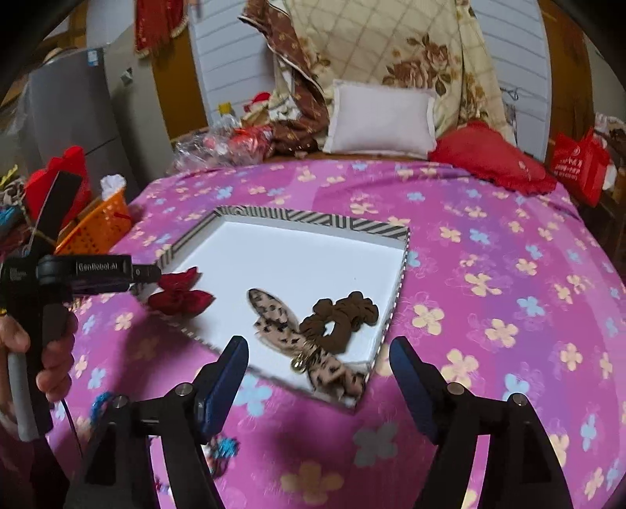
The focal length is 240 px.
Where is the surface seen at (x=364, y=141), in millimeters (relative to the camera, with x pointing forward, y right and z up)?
(729, 170, 475)

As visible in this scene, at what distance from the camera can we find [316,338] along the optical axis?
20.3cm

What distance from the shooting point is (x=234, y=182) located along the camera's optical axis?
0.592 metres

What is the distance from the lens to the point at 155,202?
0.591 meters

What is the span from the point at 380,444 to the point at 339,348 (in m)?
0.089

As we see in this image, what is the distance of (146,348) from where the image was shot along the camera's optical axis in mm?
238

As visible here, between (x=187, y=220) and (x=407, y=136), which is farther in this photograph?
(x=407, y=136)

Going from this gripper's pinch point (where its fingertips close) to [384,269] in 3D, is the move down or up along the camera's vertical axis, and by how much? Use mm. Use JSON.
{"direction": "up", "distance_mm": 47}

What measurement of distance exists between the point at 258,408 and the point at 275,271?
17.2 centimetres

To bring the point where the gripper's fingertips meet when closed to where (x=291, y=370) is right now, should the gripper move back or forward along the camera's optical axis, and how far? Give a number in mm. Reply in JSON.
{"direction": "forward", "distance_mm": 77}

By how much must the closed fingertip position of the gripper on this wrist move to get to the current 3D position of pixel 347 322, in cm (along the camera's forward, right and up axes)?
(7.5, 2.7, -0.1)

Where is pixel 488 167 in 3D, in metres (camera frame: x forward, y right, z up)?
(0.471, 0.462, 0.295)

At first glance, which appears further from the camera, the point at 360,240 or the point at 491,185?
the point at 491,185

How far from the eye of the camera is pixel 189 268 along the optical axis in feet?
1.107

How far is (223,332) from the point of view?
9.66 inches

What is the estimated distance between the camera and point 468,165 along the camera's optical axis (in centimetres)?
50.5

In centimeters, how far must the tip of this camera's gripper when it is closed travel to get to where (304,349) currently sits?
7.7

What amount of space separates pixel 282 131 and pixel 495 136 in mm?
760

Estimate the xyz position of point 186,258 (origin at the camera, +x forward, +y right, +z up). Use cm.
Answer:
(35.6, -21.0, 3.2)

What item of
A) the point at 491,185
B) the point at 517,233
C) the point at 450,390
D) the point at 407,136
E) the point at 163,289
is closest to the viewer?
the point at 450,390

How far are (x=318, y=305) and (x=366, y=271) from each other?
0.290 ft

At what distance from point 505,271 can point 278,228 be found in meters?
0.347

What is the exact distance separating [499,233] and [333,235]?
28.7 centimetres

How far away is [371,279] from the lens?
0.906 feet

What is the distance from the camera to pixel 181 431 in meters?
0.053

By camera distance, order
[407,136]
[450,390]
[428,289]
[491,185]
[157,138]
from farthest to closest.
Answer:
[157,138] > [407,136] > [491,185] > [428,289] > [450,390]

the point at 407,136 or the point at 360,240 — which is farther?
the point at 407,136
